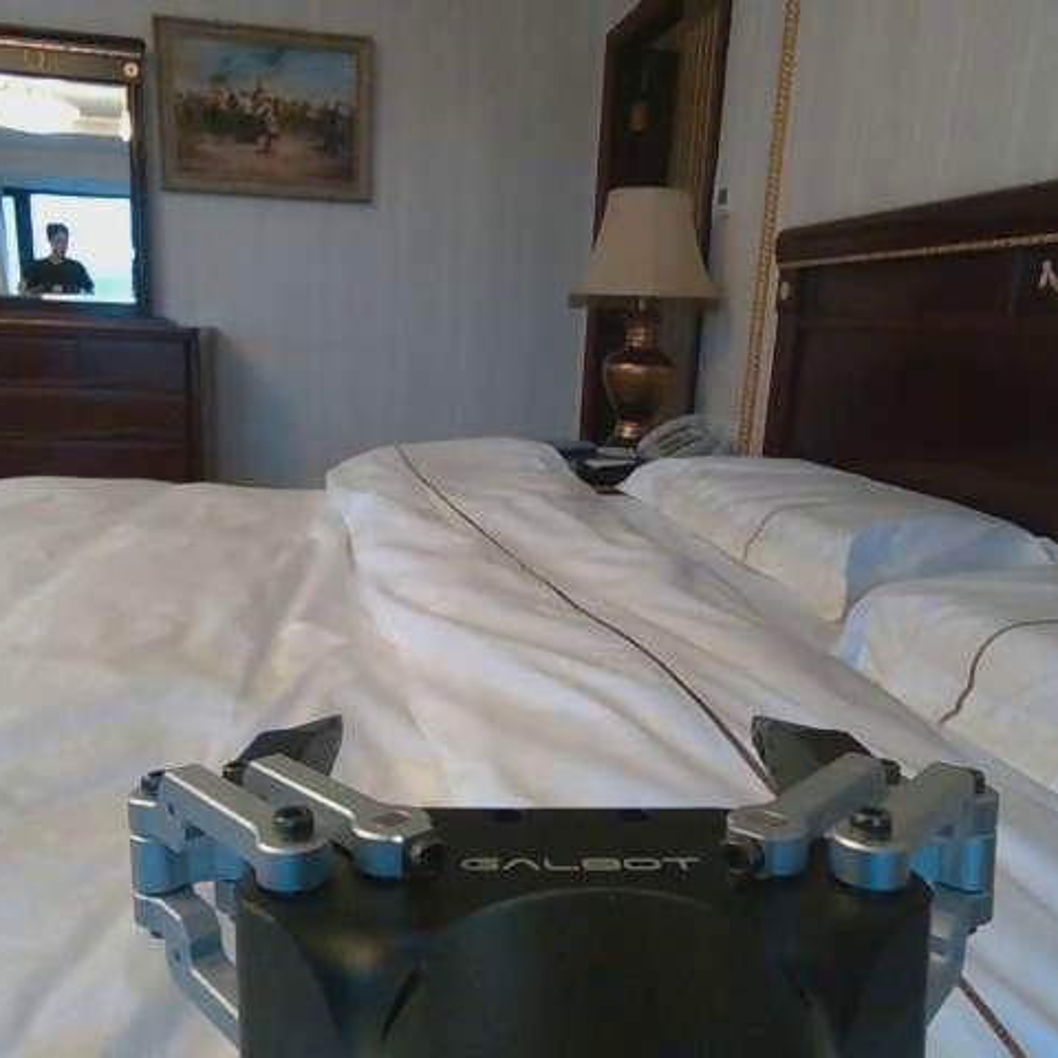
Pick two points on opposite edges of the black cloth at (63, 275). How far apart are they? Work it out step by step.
Real size: about 22.4 cm
Endpoints: (25, 275), (87, 275)
Size in pixels = 87 - 25 = 62 px
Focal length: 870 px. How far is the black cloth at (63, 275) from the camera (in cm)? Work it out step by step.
Depth = focal length * real size / size in pixels = 870 * 22.4 / 62 = 314.3 cm
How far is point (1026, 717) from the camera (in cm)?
79.6
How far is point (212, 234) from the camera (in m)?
3.378
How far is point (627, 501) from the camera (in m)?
1.847
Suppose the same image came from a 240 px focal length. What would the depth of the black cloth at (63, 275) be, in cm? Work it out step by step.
Depth = focal length * real size / size in pixels = 240 * 22.4 / 62 = 86.7 cm
